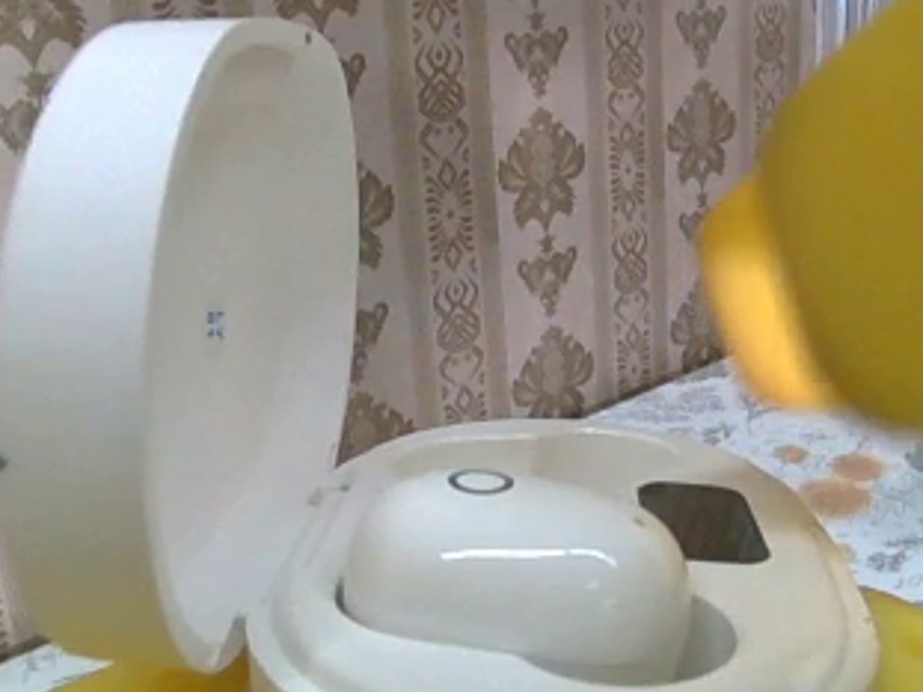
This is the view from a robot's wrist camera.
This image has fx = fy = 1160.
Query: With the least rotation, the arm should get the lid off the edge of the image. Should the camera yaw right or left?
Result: Right.
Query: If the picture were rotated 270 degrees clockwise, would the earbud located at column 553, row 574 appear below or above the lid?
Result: Above.
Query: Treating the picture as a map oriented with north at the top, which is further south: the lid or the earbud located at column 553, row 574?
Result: The earbud.
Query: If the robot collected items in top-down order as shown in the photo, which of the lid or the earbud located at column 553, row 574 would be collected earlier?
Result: The lid.
